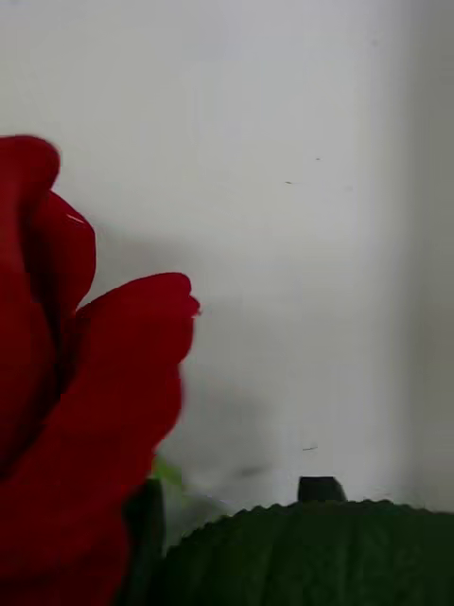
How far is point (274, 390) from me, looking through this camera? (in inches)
4.2 inches.
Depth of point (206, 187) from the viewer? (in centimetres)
9.1 centimetres.
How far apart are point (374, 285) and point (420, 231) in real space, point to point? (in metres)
0.022 metres.
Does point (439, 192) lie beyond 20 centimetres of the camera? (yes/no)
No.
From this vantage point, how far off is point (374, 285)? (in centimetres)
11.0 centimetres.
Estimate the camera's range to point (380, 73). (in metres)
0.098 metres.
